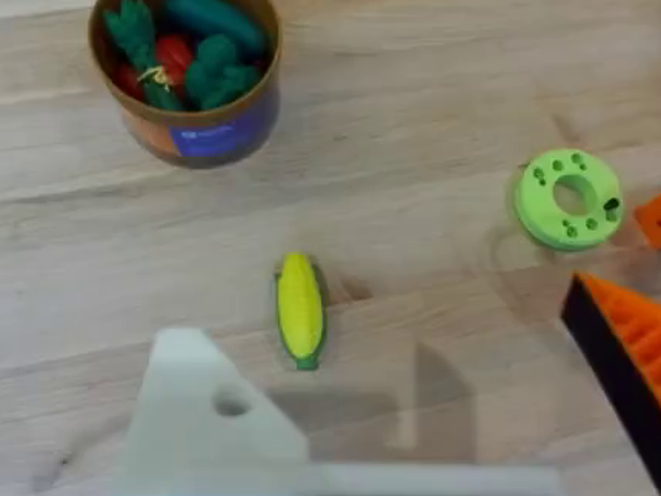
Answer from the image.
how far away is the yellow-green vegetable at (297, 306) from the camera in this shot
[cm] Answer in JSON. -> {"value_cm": 42.0}
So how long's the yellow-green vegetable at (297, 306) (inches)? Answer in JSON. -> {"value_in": 3.5}
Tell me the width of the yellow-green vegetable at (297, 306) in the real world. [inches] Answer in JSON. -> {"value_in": 1.5}
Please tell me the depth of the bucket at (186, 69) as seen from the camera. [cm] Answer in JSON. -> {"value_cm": 43.1}
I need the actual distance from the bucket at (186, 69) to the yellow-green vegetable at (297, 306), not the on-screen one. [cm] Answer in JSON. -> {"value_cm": 20.1}
